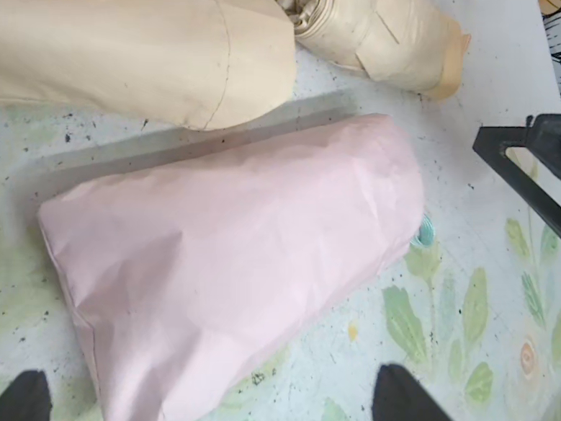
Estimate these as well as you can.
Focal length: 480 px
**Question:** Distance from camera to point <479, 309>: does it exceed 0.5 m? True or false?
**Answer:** false

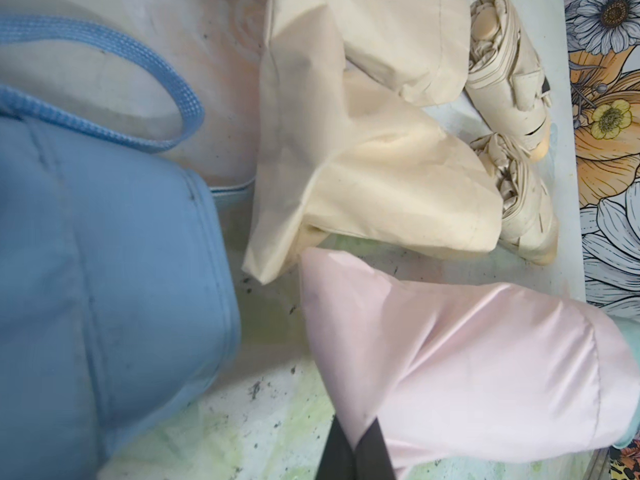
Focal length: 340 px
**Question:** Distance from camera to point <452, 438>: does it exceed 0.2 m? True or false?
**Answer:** false

